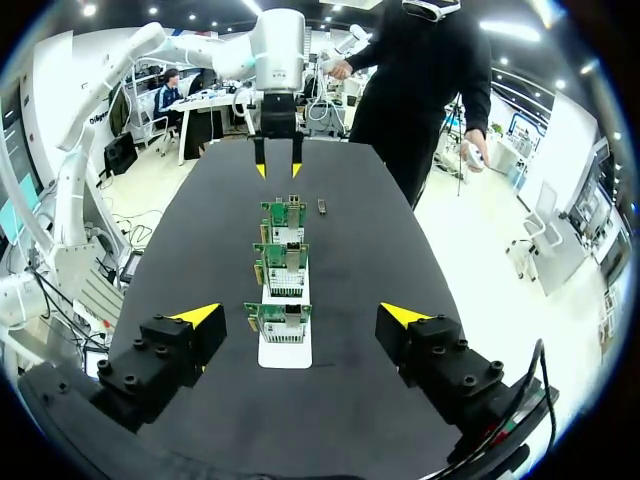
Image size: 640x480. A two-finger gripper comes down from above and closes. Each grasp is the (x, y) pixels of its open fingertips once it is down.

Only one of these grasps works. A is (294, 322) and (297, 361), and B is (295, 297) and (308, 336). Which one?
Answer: B

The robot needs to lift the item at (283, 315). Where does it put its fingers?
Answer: [[239, 313], [321, 315]]

